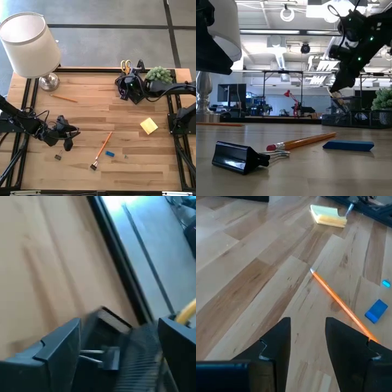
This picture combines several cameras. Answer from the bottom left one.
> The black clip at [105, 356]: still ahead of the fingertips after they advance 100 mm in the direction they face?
Nope.
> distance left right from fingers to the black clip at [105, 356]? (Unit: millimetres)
Left by 11 mm.
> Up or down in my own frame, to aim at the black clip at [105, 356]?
Down.
